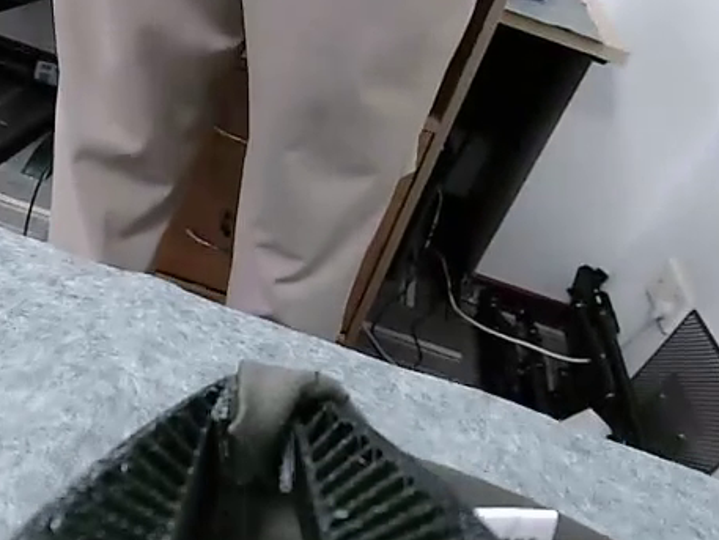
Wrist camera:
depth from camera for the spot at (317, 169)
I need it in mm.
approximately 602 millimetres

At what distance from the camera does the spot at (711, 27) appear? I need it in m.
approximately 1.107 metres

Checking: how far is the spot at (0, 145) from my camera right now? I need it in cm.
approximately 138.4 centimetres

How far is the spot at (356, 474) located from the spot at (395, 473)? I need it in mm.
approximately 5 millimetres

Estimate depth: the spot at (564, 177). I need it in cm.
approximately 133.3 centimetres

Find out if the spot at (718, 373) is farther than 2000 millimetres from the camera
nope

